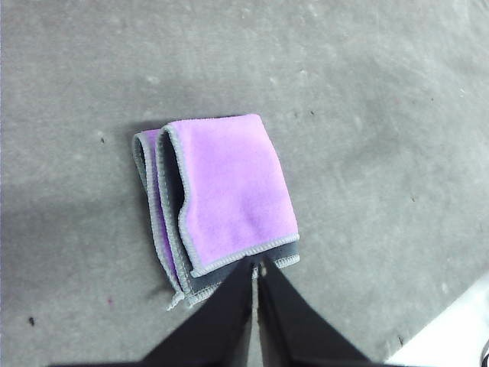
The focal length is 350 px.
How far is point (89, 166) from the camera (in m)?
0.246
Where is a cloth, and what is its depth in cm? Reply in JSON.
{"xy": [211, 175], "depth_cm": 25.0}
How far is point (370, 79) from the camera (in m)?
0.458
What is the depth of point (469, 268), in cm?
45.4
